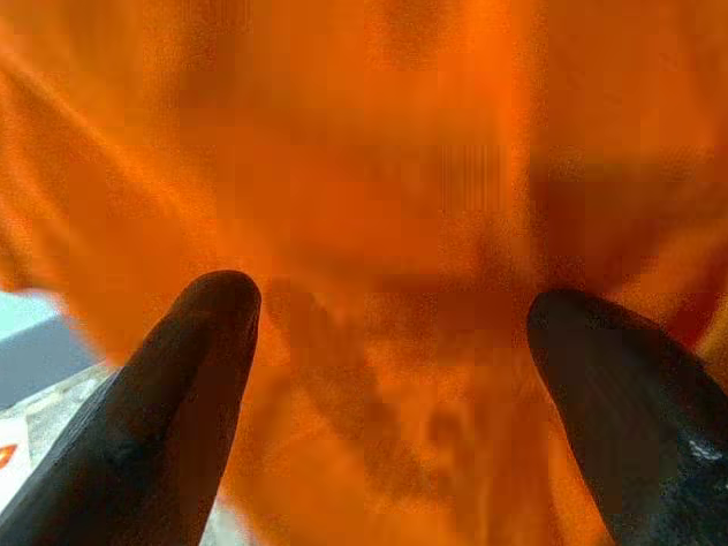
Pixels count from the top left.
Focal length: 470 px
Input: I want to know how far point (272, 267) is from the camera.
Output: 10.8 centimeters
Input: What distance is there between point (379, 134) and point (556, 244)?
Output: 4.1 centimeters
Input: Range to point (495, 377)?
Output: 11.0 centimeters
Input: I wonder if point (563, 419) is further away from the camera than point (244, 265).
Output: Nope
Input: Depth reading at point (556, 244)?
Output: 9.2 centimeters
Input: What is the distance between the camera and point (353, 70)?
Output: 8.7 centimeters
